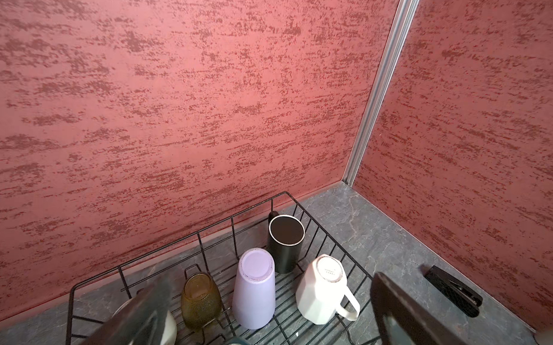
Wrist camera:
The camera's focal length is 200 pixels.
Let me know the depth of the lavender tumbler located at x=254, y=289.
32.4 cm
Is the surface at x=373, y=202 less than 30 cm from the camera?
No
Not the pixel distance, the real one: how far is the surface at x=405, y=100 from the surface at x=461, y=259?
45.7 cm
